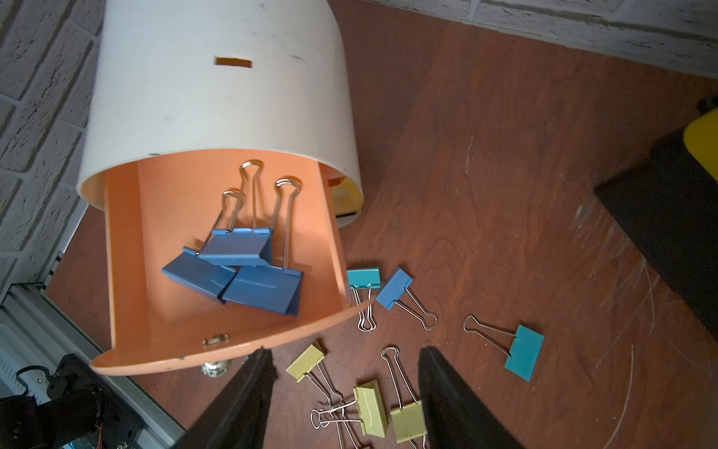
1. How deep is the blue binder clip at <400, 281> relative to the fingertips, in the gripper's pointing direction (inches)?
8.0
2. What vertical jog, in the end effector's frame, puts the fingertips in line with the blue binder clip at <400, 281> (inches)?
down by 5.1
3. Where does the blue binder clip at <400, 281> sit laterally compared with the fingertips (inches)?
right by 2.6
